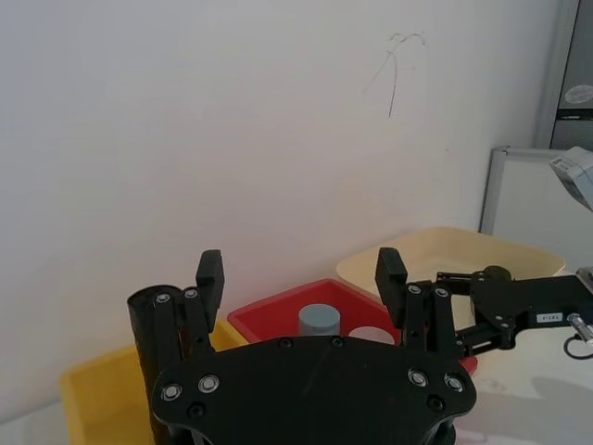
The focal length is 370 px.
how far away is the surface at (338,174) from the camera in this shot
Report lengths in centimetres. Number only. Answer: 56.1
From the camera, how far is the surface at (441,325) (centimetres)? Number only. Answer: 14.3
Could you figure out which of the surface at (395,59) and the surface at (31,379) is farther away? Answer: surface at (395,59)
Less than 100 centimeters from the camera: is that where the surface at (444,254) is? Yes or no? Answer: Yes
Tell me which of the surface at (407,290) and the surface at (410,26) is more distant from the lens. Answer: surface at (410,26)
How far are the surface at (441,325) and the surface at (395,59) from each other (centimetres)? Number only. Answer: 52.5
